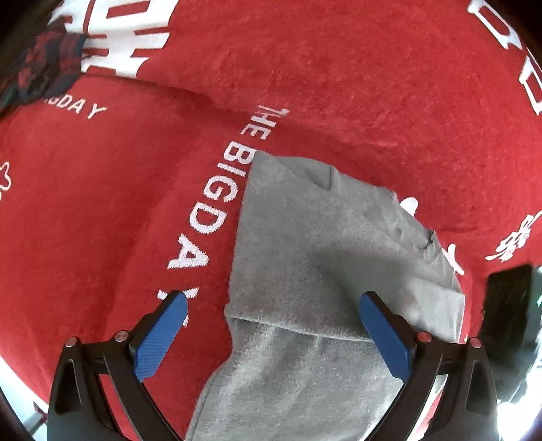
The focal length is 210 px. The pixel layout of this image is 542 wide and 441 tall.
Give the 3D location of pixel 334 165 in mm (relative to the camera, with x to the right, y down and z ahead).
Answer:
(81, -85, 254)

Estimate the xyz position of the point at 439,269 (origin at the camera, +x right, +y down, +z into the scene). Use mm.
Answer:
(300, 70, 282)

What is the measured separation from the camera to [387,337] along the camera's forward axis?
0.247 ft

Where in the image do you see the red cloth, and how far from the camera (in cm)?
[339,68], 14.1 cm

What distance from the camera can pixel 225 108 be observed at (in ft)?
0.71

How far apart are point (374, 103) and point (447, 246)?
0.36 metres

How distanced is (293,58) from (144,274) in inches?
9.39

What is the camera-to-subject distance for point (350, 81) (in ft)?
0.49

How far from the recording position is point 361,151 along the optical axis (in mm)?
234

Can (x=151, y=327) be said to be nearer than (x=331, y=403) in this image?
Yes

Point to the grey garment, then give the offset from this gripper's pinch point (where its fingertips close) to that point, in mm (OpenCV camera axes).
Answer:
(322, 244), offset (47, -21, 62)

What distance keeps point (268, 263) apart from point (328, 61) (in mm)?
190

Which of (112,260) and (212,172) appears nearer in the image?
(112,260)

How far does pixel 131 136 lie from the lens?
0.17m

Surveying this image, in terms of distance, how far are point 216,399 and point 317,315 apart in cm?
11.3

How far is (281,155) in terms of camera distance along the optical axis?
23.3 centimetres

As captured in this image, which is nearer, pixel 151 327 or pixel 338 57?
pixel 151 327

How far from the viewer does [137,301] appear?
150 mm

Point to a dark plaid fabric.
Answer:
(44, 68)

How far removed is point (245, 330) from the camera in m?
0.15
